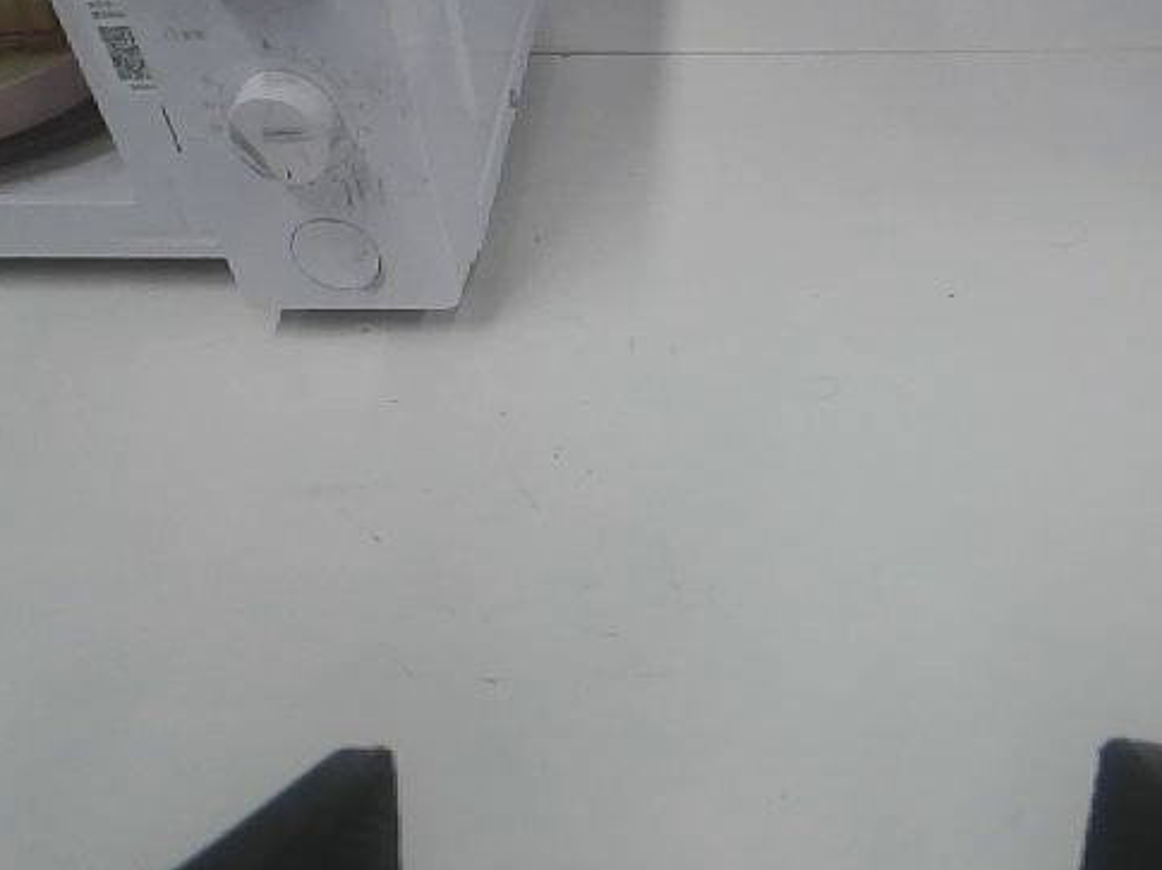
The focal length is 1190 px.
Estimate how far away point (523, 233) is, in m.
0.580
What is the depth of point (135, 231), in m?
0.489
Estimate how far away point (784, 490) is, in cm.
47.1
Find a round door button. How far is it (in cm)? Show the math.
Pixel: (336, 252)
Endpoints: (293, 254), (379, 254)
Apparent span = 379 − 293 = 86 px
Real span ≈ 3.5 cm
Distance from the camera = focal length × real span ÷ apparent span = 1190 × 3.5 ÷ 86 = 48.4 cm
